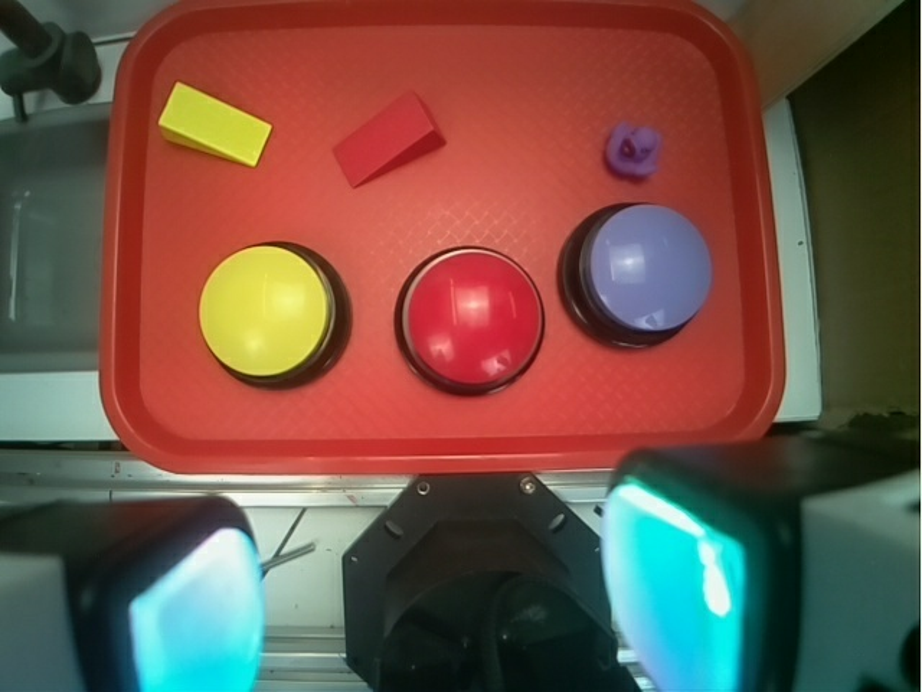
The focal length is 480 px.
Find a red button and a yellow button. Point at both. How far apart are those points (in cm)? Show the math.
Red button: pixel (473, 317), depth ~ 25.9 cm
Yellow button: pixel (270, 312), depth ~ 25.7 cm
Difference in the image plane ~ 11.0 cm
Depth difference = 25.9 - 25.7 = 0.2 cm
Straight-line distance = sqrt(difference in the image plane**2 + depth difference**2) = sqrt(11.0**2 + 0.2**2) = 11.0 cm
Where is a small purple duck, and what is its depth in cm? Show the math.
Pixel: (633, 149)
Edges: (607, 146), (657, 156)
Apparent size = sqrt((657 - 607)**2 + (156 - 146)**2) = 51 px
Real size ~ 3.1 cm
Distance from the camera = focal length * real size / apparent size = 480 * 3.1 / 51 = 29.2 cm
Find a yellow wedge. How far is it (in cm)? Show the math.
Pixel: (215, 124)
Edges: (165, 107), (263, 149)
Apparent size = sqrt((263 - 165)**2 + (149 - 107)**2) = 107 px
Real size ~ 6.1 cm
Distance from the camera = focal length * real size / apparent size = 480 * 6.1 / 107 = 27.4 cm
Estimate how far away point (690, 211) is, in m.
0.297
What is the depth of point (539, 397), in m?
0.290
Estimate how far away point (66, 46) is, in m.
0.280
